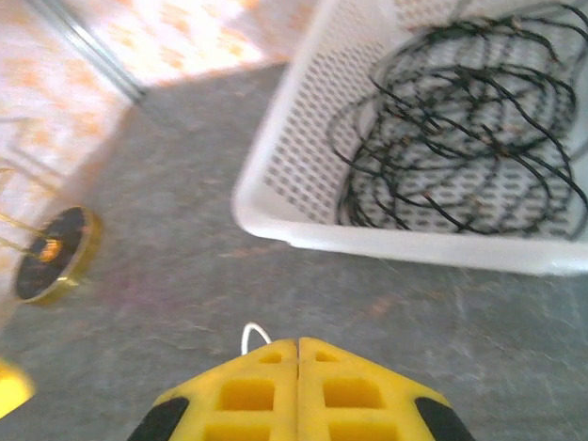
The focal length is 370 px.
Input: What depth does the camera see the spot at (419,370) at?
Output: About 10.2 inches.
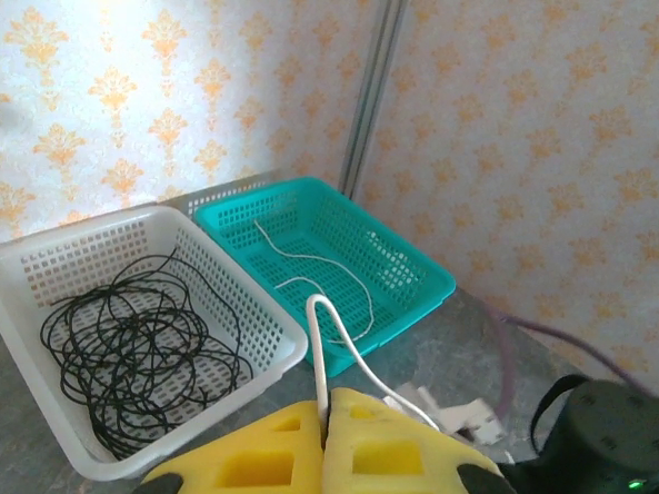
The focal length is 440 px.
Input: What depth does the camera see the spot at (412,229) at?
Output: About 36.8 inches.
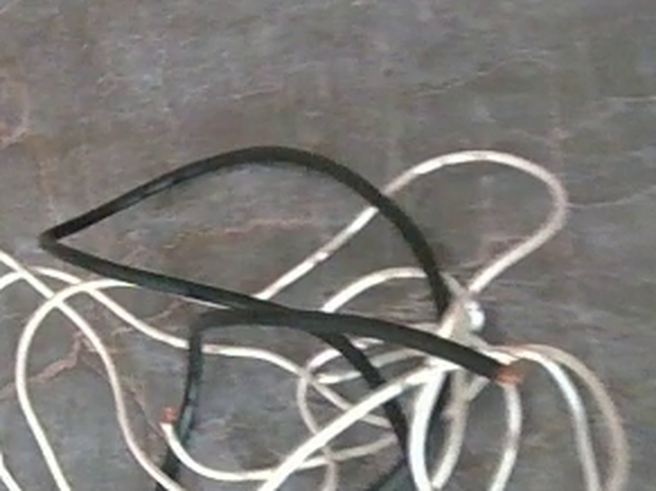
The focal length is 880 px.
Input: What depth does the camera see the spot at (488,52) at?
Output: About 7.3 inches.
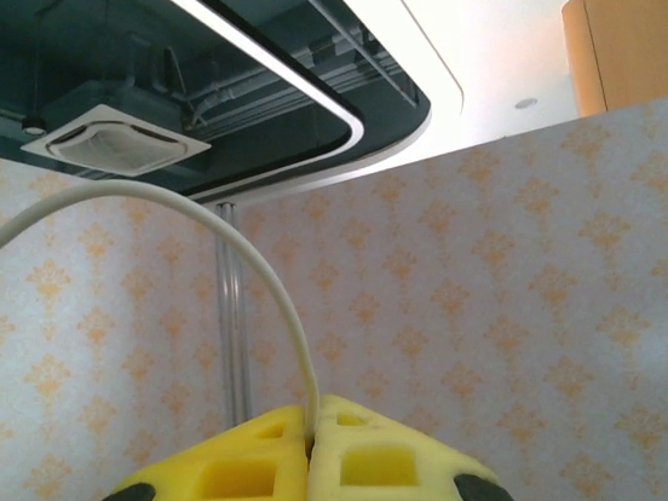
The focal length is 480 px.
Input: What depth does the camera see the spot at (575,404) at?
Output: About 25.3 inches.
